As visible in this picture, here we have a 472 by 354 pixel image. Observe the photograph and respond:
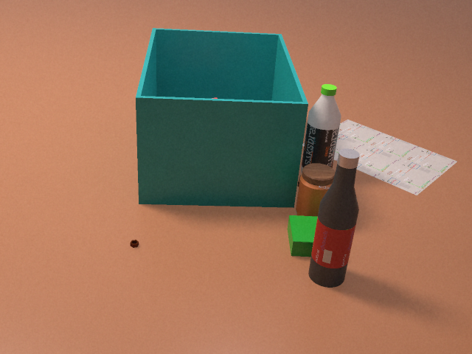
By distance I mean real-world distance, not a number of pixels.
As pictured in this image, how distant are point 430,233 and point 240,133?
1.323 ft

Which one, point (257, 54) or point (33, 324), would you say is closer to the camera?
point (33, 324)

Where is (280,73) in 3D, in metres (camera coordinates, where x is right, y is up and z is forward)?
(0.100, 0.233, 1.288)

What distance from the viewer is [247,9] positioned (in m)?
2.336

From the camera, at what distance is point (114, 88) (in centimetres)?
156.7

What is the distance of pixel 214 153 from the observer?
1048mm

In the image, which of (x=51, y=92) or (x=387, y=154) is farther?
(x=51, y=92)

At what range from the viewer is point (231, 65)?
54.03 inches

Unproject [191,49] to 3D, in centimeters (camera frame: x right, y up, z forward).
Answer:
(-10.5, 30.0, 134.7)

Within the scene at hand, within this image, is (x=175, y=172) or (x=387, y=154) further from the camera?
(x=387, y=154)

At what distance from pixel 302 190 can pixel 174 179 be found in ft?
0.785

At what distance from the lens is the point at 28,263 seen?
93.2 cm

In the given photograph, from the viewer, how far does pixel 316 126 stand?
116.0 centimetres

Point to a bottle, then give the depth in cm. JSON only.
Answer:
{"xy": [322, 129], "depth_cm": 115.7}

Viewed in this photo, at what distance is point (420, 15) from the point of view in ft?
7.994

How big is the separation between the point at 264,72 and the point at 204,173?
1.381 feet

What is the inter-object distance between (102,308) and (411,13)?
205.6 cm

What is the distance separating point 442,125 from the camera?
149.4 cm
